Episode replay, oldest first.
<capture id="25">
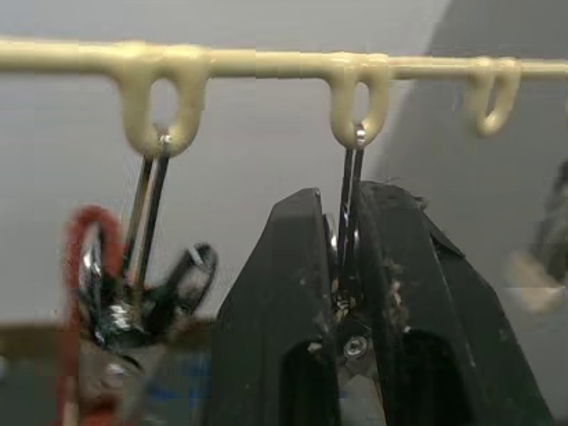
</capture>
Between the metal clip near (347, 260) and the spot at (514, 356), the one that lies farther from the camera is the metal clip near (347, 260).
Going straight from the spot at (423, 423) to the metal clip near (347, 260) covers 1.3 in.
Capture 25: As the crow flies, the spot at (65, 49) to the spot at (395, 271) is 2.7 in.
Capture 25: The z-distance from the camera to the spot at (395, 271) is 2.9 in.
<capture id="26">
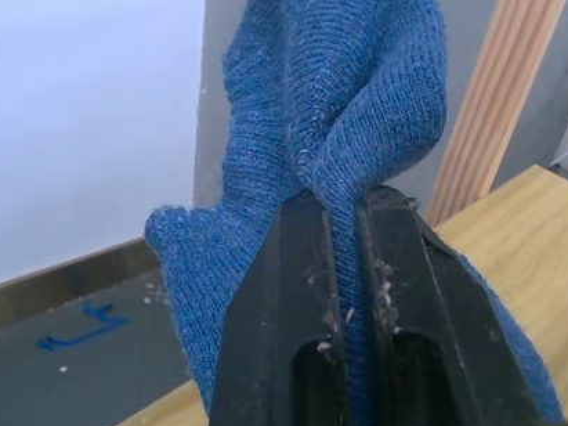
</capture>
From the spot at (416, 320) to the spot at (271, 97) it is 2.9 in.
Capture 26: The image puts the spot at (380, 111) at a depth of 3.9 in.
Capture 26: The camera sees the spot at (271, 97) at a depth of 4.9 in.
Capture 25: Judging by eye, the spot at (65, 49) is 3.7 in from the camera.
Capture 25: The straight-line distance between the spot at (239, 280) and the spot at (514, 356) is 1.4 in.
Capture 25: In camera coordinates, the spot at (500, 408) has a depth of 2.4 in.
